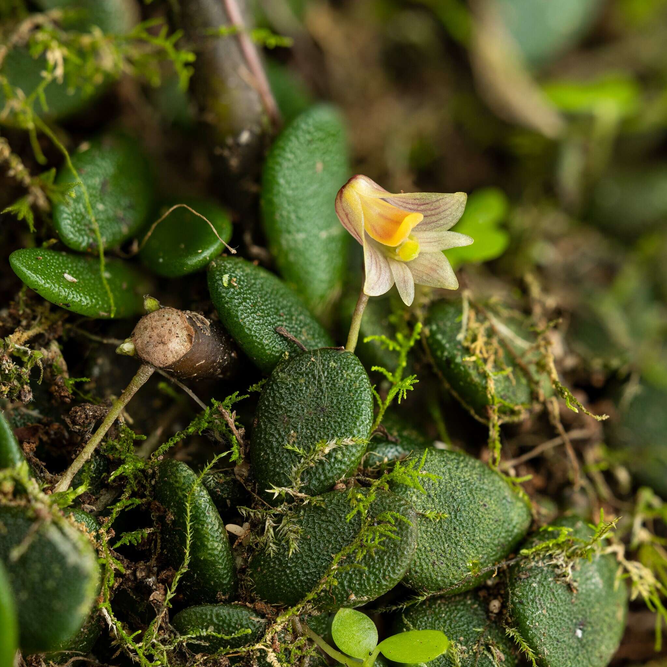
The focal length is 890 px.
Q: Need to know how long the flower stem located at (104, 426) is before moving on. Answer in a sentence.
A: Taking its longest dimension, the flower stem located at (104, 426) measures about 1.1 centimeters.
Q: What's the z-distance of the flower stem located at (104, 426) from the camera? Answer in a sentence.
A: In this image, the depth of the flower stem located at (104, 426) is roughly 6.3 centimeters.
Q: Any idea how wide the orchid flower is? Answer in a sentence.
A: Width-wise, the orchid flower comes in at 0.9 centimeters.
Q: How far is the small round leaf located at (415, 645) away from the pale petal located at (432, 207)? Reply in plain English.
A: Straight-line distance, the small round leaf located at (415, 645) to the pale petal located at (432, 207): 3.1 centimeters.
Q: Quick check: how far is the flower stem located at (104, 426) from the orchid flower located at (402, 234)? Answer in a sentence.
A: Measured point to point, the flower stem located at (104, 426) and the orchid flower located at (402, 234) are 2.5 centimeters apart.
